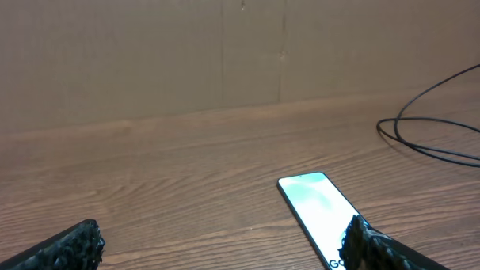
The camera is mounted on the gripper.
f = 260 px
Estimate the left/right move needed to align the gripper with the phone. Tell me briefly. Best guess: 12.1 centimetres to the right.
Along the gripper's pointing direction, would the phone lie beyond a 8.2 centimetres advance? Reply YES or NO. YES
